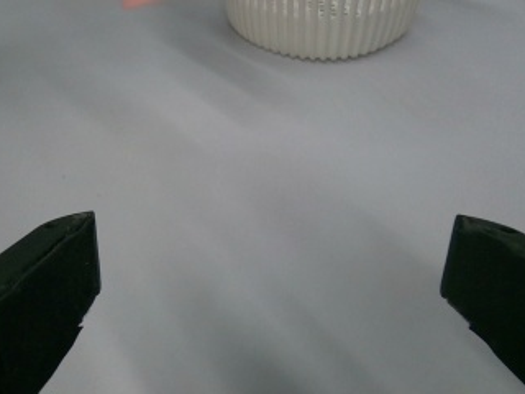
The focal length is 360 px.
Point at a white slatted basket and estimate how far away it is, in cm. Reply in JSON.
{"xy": [307, 28], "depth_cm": 22.9}
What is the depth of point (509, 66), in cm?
22.4
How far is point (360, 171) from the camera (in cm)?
18.4
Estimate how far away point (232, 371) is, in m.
0.131
